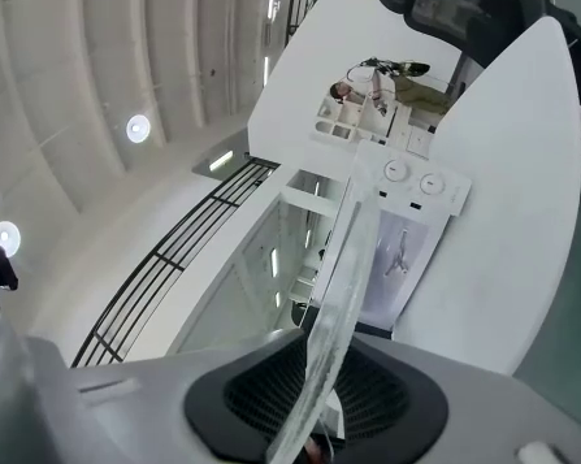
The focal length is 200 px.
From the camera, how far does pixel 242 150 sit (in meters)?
4.283

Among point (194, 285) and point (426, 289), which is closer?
point (426, 289)

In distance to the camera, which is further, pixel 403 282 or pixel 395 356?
pixel 403 282

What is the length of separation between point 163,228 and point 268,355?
3377 mm

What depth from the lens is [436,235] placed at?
349 mm

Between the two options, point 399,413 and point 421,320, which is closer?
point 399,413

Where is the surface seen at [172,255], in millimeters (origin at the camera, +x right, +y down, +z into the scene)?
(-1691, 313, 2670)

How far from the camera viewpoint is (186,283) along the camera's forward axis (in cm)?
235.1

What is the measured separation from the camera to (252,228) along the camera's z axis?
9.366 feet

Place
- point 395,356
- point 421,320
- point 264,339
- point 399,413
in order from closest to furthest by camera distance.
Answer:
point 399,413, point 395,356, point 264,339, point 421,320

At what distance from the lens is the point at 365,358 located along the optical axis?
7.1 cm

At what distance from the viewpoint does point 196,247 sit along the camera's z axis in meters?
2.784

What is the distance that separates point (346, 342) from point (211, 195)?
3.573 m

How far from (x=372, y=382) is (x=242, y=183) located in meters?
3.716

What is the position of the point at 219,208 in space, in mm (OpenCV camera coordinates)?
(-1163, -381, 3191)

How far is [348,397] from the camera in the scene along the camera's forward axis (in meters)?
0.079

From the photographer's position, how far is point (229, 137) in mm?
4033

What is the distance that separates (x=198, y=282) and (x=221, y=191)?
165.6 cm

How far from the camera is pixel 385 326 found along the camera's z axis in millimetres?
463

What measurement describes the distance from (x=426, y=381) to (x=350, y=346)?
38mm

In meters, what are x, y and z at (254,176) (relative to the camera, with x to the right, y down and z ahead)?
(-0.699, -1.051, 3.707)

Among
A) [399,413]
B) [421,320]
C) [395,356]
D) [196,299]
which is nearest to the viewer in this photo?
[399,413]

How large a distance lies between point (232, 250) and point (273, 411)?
2.677 meters
